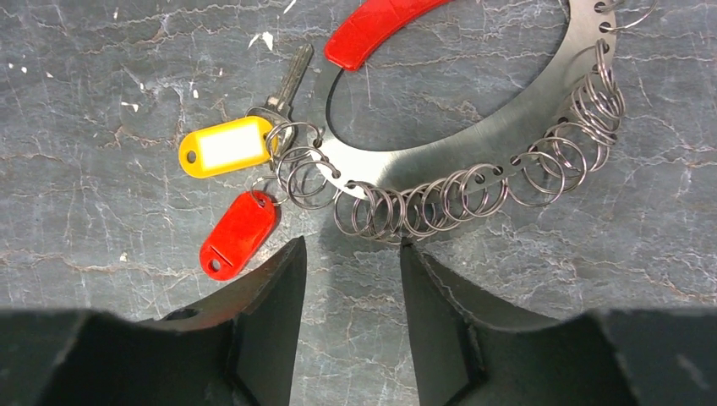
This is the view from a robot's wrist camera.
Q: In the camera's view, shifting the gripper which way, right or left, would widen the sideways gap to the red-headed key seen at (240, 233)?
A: right
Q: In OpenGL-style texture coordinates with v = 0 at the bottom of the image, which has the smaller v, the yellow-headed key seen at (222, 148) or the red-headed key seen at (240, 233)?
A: the red-headed key
